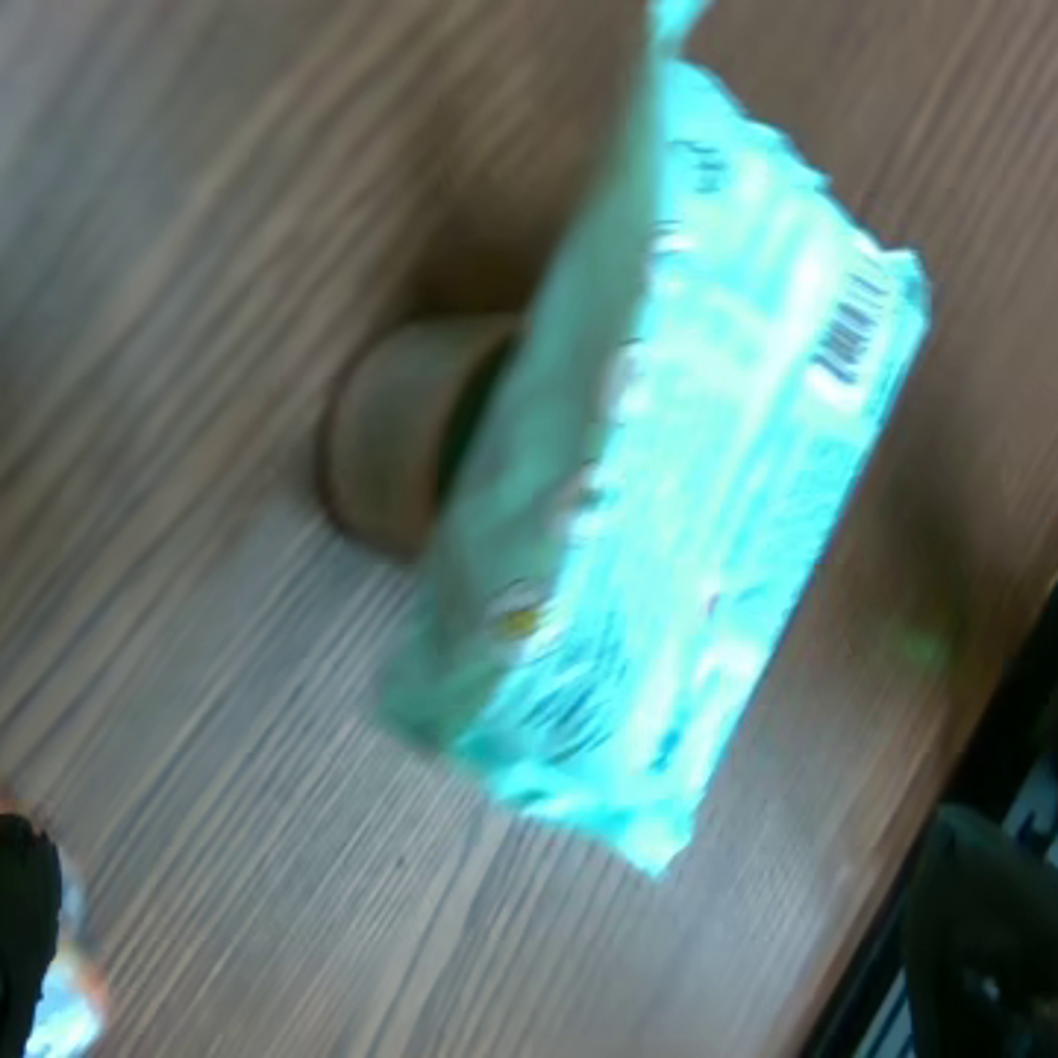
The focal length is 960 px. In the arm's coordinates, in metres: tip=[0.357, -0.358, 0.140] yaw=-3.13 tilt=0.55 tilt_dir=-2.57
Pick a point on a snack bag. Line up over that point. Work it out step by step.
Snack bag: at (677, 436)
Where the gripper would land: (146, 577)
Gap right in the image ≈ 0.060 m
Gap up in the image ≈ 0.039 m
Image right, in the arm's axes = (cos(yaw), sin(yaw)) = (cos(-3.13), sin(-3.13)) = (-1.000, -0.012)
Image up, in the arm's axes = (-sin(yaw), cos(yaw)) = (0.012, -1.000)
Move = gap right × image right + gap up × image up = 0.060 × (-1.000, -0.012) + 0.039 × (0.012, -1.000) = (-0.060, -0.040) m
Goal = tip + move = (0.357, -0.358) + (-0.060, -0.040) = (0.297, -0.398) m
Distance to move = √((-0.060)² + (-0.040)²) = 0.072 m
Lined up to begin with (within 0.02 m)? 0.072 ≥ 0.02, so no
